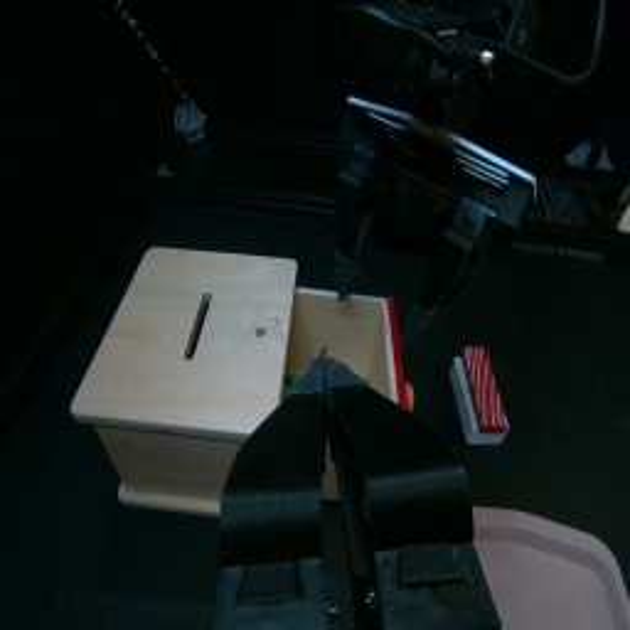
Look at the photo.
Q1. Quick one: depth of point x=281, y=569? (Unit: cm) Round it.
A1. 7 cm

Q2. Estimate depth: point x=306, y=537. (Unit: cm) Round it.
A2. 7 cm

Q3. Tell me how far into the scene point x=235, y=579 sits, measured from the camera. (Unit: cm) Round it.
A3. 7 cm

